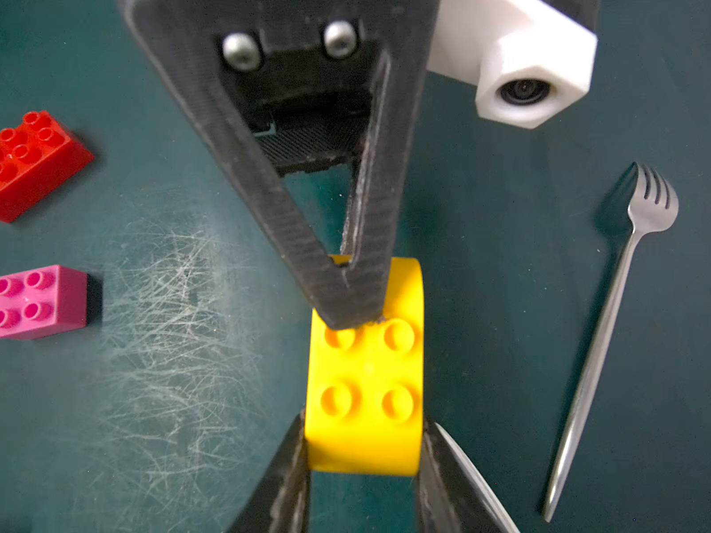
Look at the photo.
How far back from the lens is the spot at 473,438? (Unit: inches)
The spot at 473,438 sits about 6.6 inches away.
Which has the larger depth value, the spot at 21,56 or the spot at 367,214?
The spot at 21,56 is further away.
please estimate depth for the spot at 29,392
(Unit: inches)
Around 6.6 inches.
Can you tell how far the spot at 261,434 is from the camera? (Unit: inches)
The depth is 6.5 inches.
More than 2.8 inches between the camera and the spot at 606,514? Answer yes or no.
yes
